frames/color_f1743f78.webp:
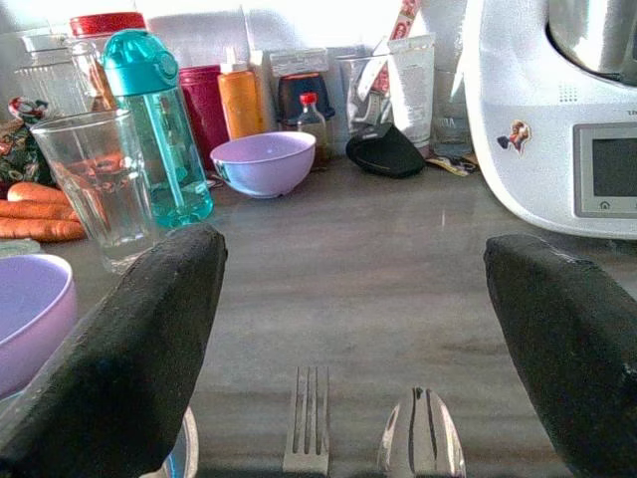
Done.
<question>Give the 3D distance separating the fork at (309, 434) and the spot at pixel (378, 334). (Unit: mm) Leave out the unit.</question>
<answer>87</answer>
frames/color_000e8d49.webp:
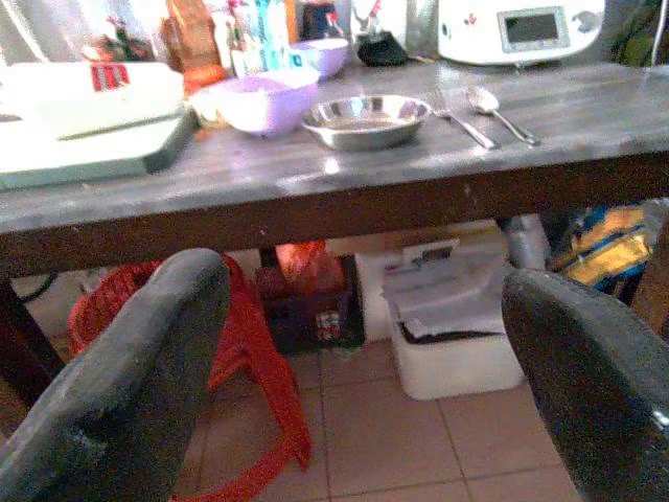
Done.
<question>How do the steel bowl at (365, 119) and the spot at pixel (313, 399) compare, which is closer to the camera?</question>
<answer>steel bowl at (365, 119)</answer>
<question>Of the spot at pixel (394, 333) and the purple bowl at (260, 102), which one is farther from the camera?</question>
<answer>spot at pixel (394, 333)</answer>
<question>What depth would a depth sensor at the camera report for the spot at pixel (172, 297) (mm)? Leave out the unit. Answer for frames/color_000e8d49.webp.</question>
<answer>75</answer>
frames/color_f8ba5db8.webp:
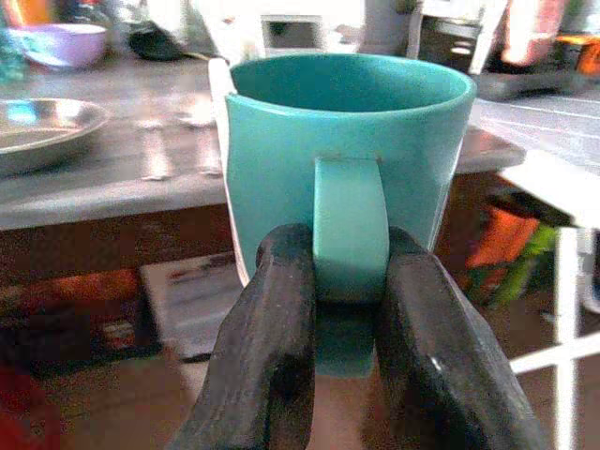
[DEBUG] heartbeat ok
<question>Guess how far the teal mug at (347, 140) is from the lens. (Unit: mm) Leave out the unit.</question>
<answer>84</answer>
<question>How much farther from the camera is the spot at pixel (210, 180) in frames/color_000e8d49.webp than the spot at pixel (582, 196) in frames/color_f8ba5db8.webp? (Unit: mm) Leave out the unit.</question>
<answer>73</answer>
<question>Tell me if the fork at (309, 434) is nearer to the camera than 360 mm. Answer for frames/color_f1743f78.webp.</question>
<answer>yes</answer>
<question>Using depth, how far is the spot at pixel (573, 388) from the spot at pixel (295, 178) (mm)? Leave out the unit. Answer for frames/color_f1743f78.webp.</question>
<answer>456</answer>
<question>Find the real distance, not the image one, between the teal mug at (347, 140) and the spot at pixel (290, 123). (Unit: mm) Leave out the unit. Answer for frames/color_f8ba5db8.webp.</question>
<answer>13</answer>
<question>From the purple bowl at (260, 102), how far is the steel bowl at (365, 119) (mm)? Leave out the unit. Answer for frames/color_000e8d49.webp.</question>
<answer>137</answer>
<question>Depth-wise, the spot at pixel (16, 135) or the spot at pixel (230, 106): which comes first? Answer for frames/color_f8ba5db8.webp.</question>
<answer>spot at pixel (230, 106)</answer>
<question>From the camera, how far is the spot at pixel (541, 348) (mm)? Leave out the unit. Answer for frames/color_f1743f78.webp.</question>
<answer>76</answer>
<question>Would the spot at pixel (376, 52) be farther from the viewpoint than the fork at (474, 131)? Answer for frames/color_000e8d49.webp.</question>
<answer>yes</answer>
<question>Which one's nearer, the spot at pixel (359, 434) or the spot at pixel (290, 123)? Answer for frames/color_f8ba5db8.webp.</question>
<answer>spot at pixel (290, 123)</answer>
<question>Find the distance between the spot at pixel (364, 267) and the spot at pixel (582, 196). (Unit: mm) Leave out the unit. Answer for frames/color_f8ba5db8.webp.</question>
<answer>403</answer>
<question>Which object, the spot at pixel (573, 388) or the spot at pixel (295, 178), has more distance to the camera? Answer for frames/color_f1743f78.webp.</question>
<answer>spot at pixel (295, 178)</answer>
